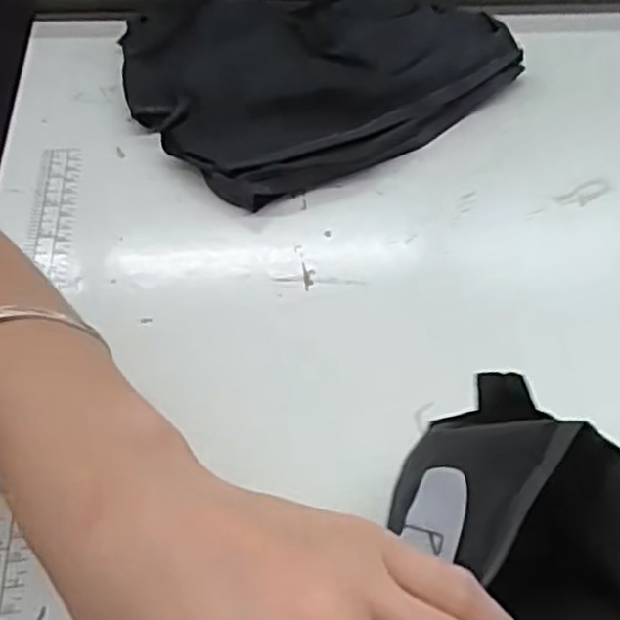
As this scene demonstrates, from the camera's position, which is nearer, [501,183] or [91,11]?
[501,183]

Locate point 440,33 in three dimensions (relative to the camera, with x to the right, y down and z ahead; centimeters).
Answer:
(8.9, -18.7, 50.8)

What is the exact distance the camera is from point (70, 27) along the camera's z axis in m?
0.565

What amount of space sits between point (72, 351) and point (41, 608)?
10.4 centimetres

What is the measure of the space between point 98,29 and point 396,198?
275mm

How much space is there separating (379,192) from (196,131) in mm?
114

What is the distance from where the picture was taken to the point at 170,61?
49.2 cm

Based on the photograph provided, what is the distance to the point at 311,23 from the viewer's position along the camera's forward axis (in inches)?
21.31

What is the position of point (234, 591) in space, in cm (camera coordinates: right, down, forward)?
(-1.9, 7.0, 19.2)

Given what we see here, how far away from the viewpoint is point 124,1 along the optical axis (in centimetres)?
56.0

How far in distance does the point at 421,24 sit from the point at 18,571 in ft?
1.348

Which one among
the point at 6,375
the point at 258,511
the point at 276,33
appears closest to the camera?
the point at 258,511

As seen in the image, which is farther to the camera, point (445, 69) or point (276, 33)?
point (276, 33)

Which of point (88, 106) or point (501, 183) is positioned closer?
point (501, 183)

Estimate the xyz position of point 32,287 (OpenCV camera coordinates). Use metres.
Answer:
(-0.098, -0.008, 0.276)

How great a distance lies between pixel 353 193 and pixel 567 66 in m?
0.218

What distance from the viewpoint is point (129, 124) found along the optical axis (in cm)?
48.5

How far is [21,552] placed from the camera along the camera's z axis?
0.303 m

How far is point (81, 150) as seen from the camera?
1.561ft

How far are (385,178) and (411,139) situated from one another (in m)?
0.035

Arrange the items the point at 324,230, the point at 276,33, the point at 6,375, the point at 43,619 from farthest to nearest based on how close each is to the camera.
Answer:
1. the point at 276,33
2. the point at 324,230
3. the point at 43,619
4. the point at 6,375

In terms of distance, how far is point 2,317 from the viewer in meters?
0.257

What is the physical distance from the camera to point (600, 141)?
0.482 metres
